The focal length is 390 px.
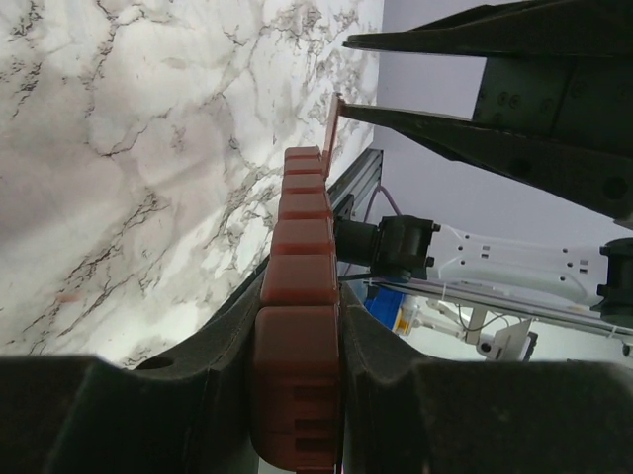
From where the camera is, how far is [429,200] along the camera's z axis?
0.81 metres

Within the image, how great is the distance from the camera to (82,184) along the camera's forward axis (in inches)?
6.88

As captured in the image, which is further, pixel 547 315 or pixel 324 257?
pixel 547 315

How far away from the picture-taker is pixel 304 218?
155 millimetres

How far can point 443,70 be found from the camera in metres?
0.68

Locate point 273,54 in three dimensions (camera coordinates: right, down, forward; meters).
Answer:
(-0.038, -0.154, 0.318)

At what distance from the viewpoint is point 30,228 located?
0.16m

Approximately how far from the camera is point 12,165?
0.14 metres

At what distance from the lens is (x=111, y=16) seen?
172mm

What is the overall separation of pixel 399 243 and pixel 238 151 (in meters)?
0.28

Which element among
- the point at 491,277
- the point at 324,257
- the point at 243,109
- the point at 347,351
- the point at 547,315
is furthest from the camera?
the point at 547,315

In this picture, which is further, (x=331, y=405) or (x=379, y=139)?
(x=379, y=139)

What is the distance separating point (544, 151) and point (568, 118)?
0.077 feet

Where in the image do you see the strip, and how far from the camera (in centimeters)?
(297,326), 9.3 centimeters

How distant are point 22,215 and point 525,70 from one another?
0.731 ft

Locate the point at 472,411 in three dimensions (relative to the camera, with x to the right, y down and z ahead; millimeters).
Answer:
(12, 14, 31)

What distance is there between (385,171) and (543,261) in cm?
42.2

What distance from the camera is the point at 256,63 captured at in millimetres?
296
